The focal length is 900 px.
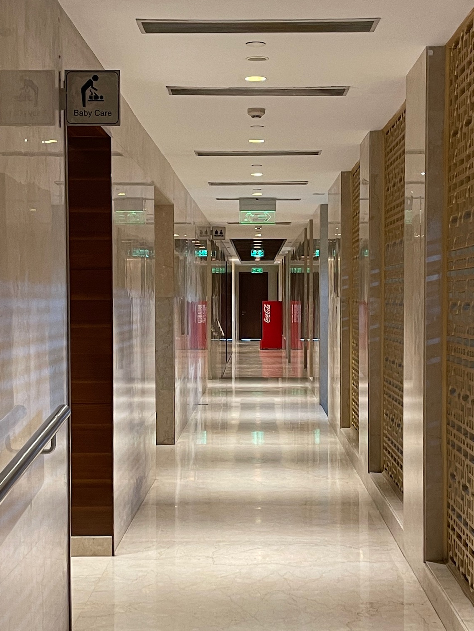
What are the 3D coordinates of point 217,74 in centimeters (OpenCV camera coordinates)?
(-13, -165, 620)

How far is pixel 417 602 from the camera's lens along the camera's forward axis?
5.24m

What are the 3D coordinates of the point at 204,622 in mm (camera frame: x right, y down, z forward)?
(-182, 1693, 4938)

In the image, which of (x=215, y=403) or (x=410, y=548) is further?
(x=215, y=403)

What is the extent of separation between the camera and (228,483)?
8695 millimetres

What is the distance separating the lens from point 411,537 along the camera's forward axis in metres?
5.94

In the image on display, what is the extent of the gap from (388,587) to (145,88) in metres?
3.82

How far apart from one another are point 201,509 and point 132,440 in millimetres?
977

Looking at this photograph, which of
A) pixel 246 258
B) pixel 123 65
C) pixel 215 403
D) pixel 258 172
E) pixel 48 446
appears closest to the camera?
pixel 48 446

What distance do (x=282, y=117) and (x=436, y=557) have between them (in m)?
3.99

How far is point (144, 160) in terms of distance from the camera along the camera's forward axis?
8115 mm

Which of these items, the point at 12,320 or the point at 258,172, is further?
the point at 258,172

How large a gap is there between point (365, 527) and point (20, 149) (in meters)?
4.41

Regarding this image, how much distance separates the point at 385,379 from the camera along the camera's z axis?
27.4 ft

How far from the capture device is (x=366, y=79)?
6.37 metres

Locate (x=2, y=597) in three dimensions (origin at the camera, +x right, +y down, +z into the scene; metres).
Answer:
(-0.90, 1.08, 3.44)

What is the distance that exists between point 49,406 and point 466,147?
8.60ft

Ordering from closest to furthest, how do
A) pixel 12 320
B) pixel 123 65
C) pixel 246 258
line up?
pixel 12 320
pixel 123 65
pixel 246 258

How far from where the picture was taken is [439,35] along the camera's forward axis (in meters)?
5.26

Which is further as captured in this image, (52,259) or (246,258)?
(246,258)

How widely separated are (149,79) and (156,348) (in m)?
5.15

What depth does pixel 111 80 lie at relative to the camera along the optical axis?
4.63 m

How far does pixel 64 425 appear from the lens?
469 centimetres
